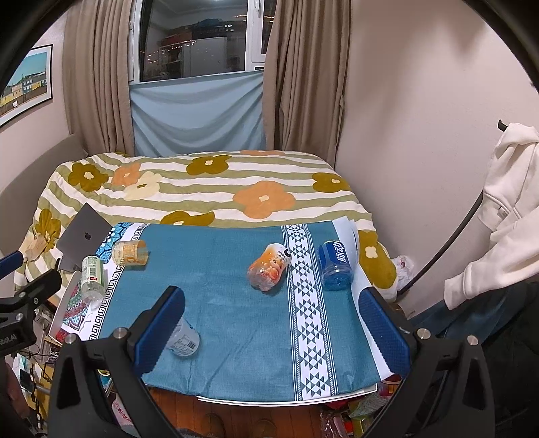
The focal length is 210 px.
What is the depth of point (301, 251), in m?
0.485
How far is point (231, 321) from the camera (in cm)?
34.7
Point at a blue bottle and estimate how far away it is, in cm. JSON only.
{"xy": [337, 274], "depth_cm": 37.5}
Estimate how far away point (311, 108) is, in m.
1.294
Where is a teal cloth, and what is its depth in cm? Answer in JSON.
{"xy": [248, 356], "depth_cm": 30.0}
